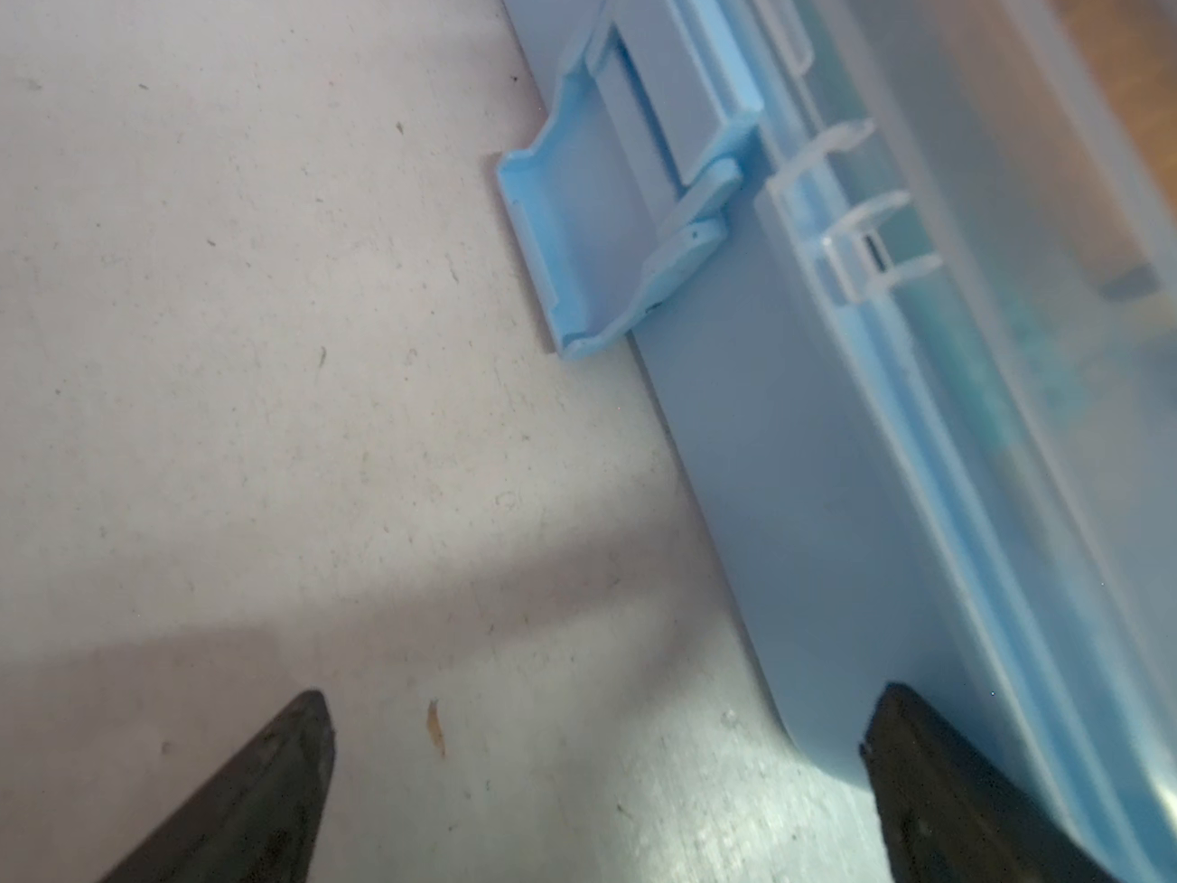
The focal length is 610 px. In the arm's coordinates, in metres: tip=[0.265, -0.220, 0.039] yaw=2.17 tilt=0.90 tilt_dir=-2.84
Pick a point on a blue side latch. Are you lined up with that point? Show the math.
Blue side latch: at (619, 187)
Going straight down, the gripper lands at: (538, 714)
Error right in the image: about 0.002 m
Error up in the image: about 0.090 m
Image right, in the arm's axes = (cos(yaw), sin(yaw)) = (cos(2.17), sin(2.17)) = (-0.564, 0.826)
Image up, in the arm's axes = (-sin(yaw), cos(yaw)) = (-0.826, -0.564)
Move = error right * image right + error up * image up = 0.002 * (-0.564, 0.826) + 0.090 * (-0.826, -0.564) = (-0.075, -0.049) m
New position = tip + move = (0.265, -0.220) + (-0.075, -0.049) = (0.190, -0.269) m
Distance to move = sqrt((-0.075)^2 + (-0.049)^2) = 0.090 m
Lined up (within 0.02 m)? 0.090 >= 0.02, so no
